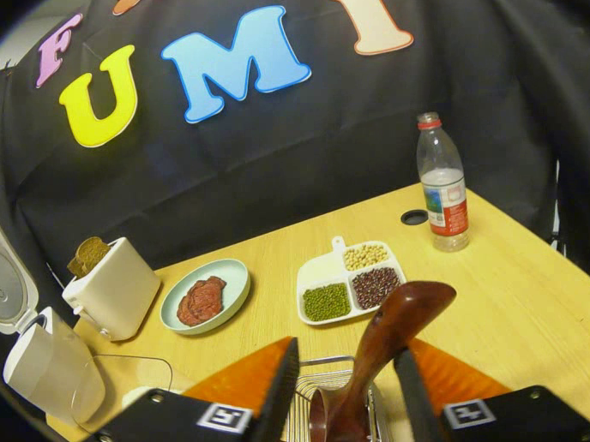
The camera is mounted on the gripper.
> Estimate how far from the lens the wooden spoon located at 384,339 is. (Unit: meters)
About 0.106 m
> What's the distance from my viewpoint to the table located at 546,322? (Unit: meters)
About 0.182 m
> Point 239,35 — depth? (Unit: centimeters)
About 56.2 cm
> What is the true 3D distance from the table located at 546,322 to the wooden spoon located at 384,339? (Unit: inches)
About 9.8 in
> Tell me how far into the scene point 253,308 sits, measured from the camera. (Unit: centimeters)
About 43.5 cm
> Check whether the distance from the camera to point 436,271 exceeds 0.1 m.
Yes
